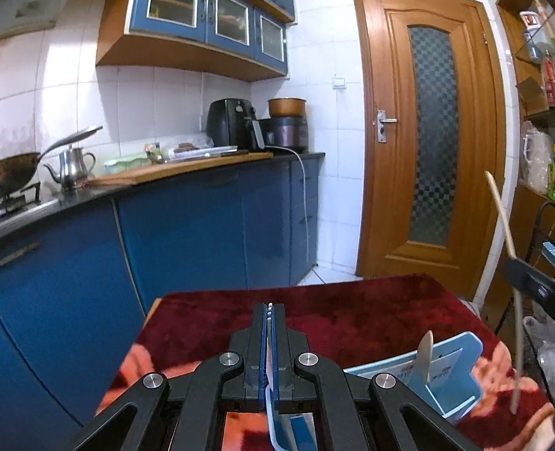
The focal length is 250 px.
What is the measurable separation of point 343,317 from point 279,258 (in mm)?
871

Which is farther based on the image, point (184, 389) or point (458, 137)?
point (458, 137)

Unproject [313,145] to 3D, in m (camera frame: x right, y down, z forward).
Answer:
(0.226, -0.504, 1.488)

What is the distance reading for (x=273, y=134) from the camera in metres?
1.303

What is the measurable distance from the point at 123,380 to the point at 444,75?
5.402ft

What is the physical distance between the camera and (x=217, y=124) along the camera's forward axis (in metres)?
1.080

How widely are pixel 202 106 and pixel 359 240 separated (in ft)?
4.030

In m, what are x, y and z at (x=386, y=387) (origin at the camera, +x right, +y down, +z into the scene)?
(0.034, 0.048, 0.058)

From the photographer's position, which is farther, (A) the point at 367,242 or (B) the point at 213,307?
(A) the point at 367,242

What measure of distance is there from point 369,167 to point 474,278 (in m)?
0.954

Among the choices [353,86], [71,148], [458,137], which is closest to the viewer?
[71,148]

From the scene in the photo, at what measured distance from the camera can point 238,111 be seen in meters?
1.052

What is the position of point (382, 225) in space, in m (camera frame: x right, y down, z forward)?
(0.604, -0.010, 1.321)

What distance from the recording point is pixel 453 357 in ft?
0.535

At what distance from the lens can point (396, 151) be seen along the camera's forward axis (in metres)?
1.166

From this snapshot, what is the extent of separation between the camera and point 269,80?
1473mm

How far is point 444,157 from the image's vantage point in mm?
1067

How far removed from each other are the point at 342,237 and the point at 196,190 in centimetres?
111.6

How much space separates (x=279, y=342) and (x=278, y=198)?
3.451 feet

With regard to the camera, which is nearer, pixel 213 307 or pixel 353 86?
pixel 213 307

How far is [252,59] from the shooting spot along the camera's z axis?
42.44 inches

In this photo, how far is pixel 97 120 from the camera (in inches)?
29.61

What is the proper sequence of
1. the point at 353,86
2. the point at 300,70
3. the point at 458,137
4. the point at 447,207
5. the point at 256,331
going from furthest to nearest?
the point at 300,70 → the point at 353,86 → the point at 447,207 → the point at 458,137 → the point at 256,331
